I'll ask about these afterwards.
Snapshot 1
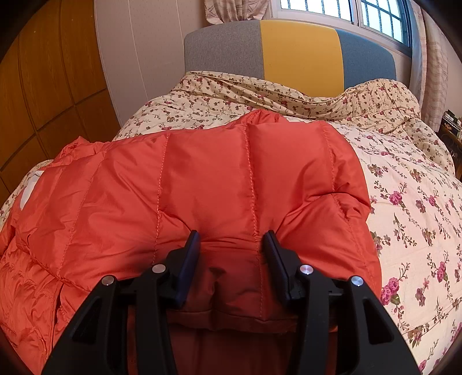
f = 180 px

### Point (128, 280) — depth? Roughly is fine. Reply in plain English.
The distance between the lens and point (128, 280) is 7 cm.

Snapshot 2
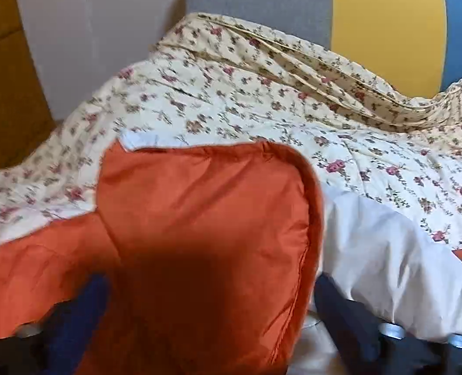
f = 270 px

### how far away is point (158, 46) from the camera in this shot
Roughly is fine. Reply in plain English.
The estimated depth of point (158, 46) from the camera is 60 cm.

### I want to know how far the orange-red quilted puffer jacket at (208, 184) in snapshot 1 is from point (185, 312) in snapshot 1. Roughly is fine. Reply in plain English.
Measured point to point, the orange-red quilted puffer jacket at (208, 184) in snapshot 1 and point (185, 312) in snapshot 1 are 9 cm apart.

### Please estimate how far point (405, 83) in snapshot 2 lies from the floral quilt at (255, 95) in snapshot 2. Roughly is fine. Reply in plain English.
Point (405, 83) in snapshot 2 and the floral quilt at (255, 95) in snapshot 2 sit about 43 cm from each other.

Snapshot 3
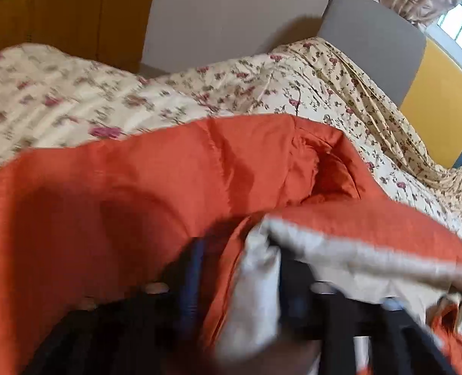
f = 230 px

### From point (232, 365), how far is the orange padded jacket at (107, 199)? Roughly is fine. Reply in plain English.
A string stretched from point (232, 365) to the orange padded jacket at (107, 199) would measure 9 cm.

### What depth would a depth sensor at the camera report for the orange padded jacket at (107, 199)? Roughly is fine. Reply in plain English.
The orange padded jacket at (107, 199) is at a depth of 10 cm.

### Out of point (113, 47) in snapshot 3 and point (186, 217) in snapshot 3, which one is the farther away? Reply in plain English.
Between point (113, 47) in snapshot 3 and point (186, 217) in snapshot 3, the object deeper in the scene is point (113, 47) in snapshot 3.

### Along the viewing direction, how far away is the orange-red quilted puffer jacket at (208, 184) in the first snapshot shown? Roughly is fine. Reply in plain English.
The camera sees the orange-red quilted puffer jacket at (208, 184) in the first snapshot shown at a depth of 13 cm.

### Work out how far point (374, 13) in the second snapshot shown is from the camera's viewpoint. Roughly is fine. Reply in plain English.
The camera is separated from point (374, 13) in the second snapshot shown by 52 cm.

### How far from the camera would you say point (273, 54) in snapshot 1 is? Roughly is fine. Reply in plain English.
Along the camera's viewing axis, point (273, 54) in snapshot 1 is 58 cm out.

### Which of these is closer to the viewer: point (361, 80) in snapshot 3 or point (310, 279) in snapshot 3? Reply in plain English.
Looking at point (361, 80) in snapshot 3 and point (310, 279) in snapshot 3, what sits nearer the lens is point (310, 279) in snapshot 3.

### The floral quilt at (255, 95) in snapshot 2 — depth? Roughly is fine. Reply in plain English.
From the look of it, the floral quilt at (255, 95) in snapshot 2 is 63 cm from the camera.

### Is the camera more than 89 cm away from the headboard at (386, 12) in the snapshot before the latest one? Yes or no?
No.

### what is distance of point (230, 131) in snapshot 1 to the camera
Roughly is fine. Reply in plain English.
The scene depth at point (230, 131) in snapshot 1 is 14 cm.

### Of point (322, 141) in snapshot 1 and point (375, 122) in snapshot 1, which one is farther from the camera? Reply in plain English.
Out of point (375, 122) in snapshot 1 and point (322, 141) in snapshot 1, the one further from the camera is point (375, 122) in snapshot 1.

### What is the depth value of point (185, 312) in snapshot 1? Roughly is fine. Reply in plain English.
The photo places point (185, 312) in snapshot 1 at a depth of 8 cm.

